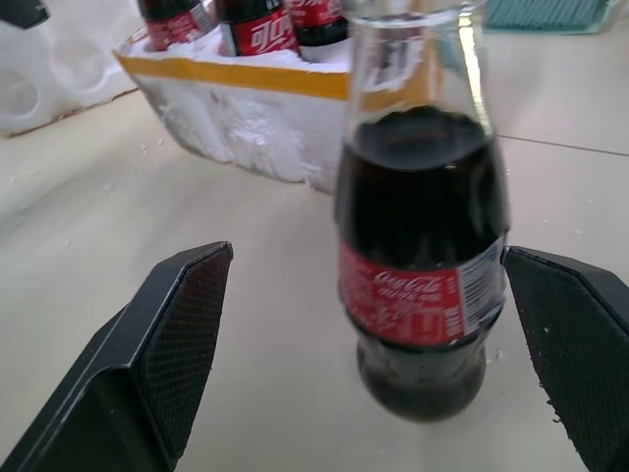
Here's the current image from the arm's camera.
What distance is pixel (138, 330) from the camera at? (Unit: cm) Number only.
6.1
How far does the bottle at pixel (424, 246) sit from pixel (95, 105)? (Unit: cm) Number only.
55.5
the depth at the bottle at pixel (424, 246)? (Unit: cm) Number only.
10.0
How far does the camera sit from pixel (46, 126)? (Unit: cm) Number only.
52.3
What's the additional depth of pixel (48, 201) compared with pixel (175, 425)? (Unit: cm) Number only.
31.6
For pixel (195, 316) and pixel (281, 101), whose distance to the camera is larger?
pixel (281, 101)
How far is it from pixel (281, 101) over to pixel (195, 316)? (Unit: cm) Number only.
19.4
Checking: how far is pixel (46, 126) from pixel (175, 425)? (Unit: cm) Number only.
59.5
